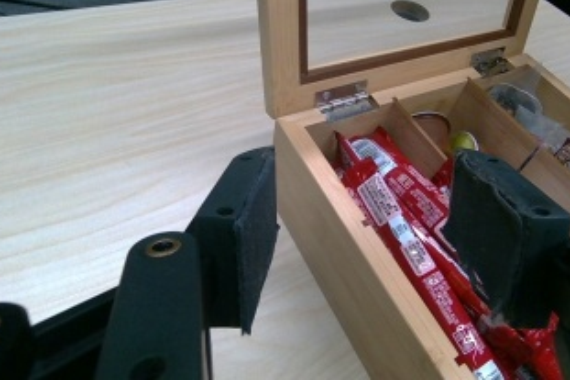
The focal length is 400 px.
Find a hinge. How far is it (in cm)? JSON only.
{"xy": [343, 100], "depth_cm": 24.7}
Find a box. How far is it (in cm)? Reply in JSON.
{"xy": [404, 74], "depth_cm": 26.5}
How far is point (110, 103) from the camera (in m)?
0.308
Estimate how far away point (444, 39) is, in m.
0.281
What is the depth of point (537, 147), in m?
0.256
